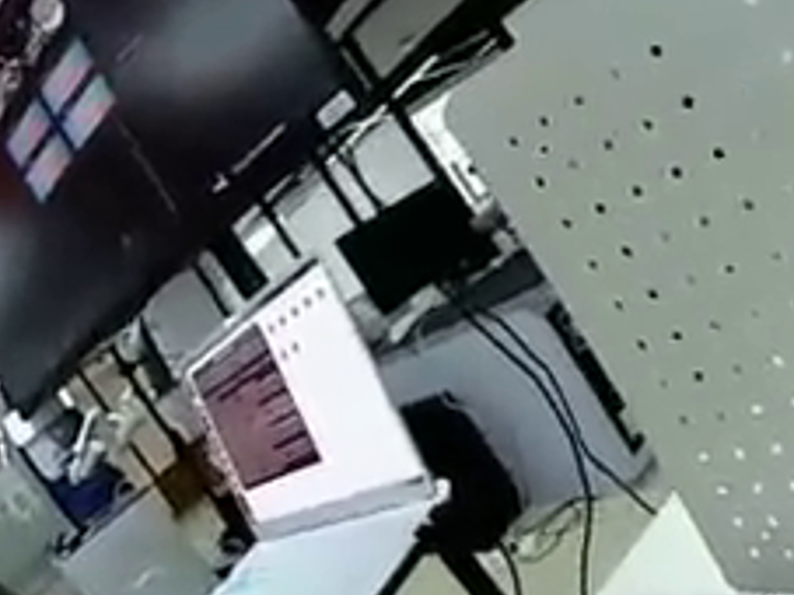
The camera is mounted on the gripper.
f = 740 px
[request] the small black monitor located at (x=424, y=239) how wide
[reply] 0.514 m
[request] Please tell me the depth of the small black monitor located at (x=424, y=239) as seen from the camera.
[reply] 3.000 m
